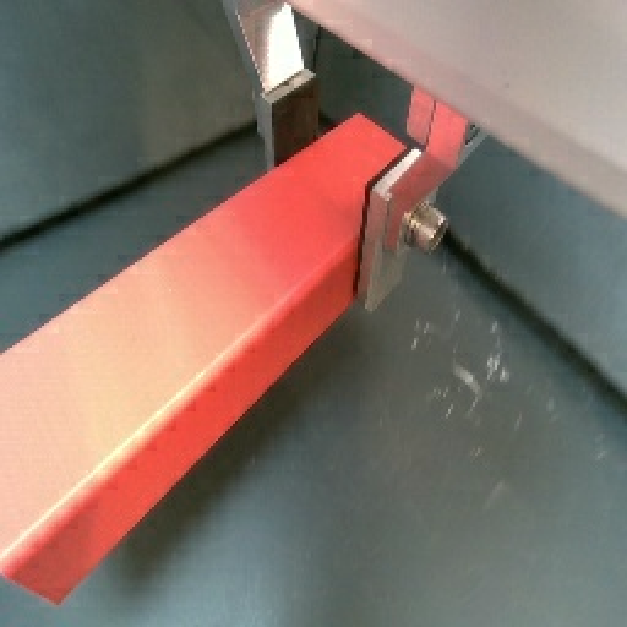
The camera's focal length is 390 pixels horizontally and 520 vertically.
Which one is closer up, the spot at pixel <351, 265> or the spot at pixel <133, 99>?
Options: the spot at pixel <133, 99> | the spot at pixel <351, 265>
the spot at pixel <351, 265>
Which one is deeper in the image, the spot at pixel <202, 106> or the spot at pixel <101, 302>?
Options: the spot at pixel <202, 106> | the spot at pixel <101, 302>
the spot at pixel <202, 106>
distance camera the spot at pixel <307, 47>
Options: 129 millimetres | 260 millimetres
260 millimetres
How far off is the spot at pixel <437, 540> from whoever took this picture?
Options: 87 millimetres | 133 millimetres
133 millimetres
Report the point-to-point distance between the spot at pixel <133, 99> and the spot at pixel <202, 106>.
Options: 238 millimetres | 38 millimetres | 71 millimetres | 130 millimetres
38 millimetres
